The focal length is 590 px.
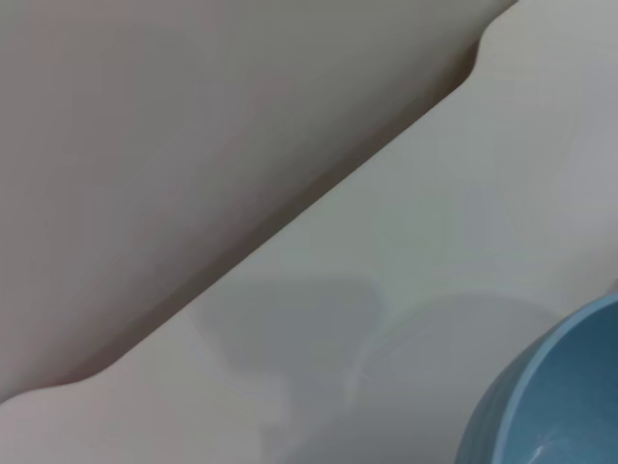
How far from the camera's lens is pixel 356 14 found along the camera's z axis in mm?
334

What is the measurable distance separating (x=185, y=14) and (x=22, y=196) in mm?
105

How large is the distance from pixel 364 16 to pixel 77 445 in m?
0.288

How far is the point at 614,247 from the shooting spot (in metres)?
0.344

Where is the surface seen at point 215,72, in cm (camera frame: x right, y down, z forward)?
(-4.2, -7.9, 28.7)

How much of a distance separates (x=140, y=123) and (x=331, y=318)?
0.152 meters

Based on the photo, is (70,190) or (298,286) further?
(298,286)

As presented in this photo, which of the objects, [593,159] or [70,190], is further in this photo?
[593,159]

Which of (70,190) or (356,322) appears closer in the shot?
(70,190)

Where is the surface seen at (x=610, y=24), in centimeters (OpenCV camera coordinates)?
(22.1, -15.1, 42.6)

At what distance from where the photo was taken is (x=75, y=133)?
25.5cm

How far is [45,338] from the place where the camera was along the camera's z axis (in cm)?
33.0

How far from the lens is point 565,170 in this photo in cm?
37.2

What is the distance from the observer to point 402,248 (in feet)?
1.178

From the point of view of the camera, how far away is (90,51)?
0.234 metres

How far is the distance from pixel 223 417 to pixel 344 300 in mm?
94

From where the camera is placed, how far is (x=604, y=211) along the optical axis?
1.168ft

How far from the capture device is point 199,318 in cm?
35.2

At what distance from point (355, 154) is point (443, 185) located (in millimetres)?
82

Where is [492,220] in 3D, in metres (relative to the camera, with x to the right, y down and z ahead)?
(0.116, -0.008, 0.361)

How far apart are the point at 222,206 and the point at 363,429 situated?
15.4 cm
